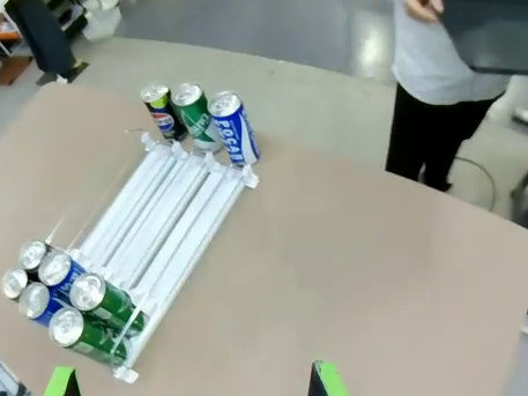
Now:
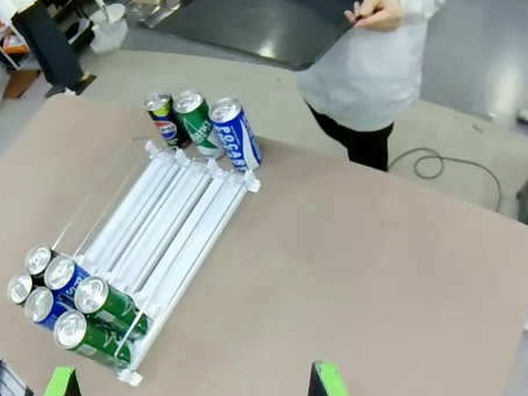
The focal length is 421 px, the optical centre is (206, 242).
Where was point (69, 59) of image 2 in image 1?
[62, 46]
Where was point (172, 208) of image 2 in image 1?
[169, 202]
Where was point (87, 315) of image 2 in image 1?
[83, 312]
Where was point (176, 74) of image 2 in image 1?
[169, 62]
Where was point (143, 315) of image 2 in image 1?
[140, 312]
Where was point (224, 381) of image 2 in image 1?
[222, 379]
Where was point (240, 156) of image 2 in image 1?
[239, 151]
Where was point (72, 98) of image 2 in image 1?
[64, 87]
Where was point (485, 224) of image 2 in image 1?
[485, 226]
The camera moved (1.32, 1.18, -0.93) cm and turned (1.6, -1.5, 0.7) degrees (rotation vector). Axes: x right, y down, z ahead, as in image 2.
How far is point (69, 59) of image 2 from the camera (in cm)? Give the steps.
Same point in image 1: (62, 46)
Lens distortion: too large to triangulate
Depth ≈ 238.7 cm
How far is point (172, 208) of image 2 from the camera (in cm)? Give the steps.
Same point in image 1: (169, 202)
Lens distortion: small
Corrected for the turn = (169, 202) rotated by (-1.6, 1.5, -0.7) degrees = (180, 214)
Parallax in x = 180 − 172 = 8 px, too small to triangulate
Depth ≈ 72.5 cm
